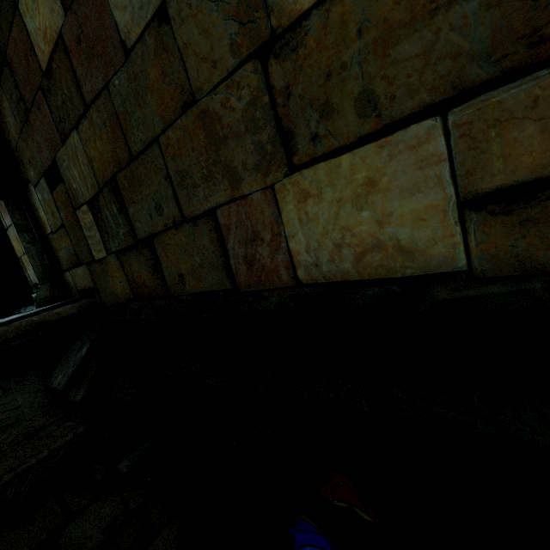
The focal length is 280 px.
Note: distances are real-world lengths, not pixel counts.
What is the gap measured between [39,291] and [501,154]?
3455 mm

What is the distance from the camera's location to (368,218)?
804mm

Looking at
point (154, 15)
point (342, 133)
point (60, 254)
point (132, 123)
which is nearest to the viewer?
point (342, 133)

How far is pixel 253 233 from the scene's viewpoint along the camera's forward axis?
108 cm

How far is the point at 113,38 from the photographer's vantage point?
1.22 metres

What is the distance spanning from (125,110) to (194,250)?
75 cm

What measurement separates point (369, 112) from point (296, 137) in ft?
0.75

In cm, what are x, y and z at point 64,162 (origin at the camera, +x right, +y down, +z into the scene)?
(-145, -77, 189)

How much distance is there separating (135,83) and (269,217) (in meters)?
0.90

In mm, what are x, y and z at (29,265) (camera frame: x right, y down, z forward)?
(-2985, -110, 3346)

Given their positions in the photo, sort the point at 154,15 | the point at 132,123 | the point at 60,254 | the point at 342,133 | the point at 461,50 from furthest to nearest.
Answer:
the point at 60,254, the point at 132,123, the point at 154,15, the point at 342,133, the point at 461,50

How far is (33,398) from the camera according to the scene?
213 cm

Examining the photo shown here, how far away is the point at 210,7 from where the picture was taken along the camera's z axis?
2.94 feet

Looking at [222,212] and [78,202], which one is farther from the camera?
[78,202]

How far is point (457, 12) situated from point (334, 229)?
54 centimetres

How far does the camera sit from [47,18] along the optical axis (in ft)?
4.85

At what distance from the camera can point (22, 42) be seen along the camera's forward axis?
1725 millimetres

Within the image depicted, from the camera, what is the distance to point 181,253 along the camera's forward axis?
55.4 inches

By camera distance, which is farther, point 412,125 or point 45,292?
point 45,292

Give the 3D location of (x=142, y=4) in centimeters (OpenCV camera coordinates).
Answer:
(-51, -104, 106)

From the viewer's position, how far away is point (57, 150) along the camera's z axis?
6.25ft

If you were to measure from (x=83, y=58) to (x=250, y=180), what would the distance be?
1.22 meters
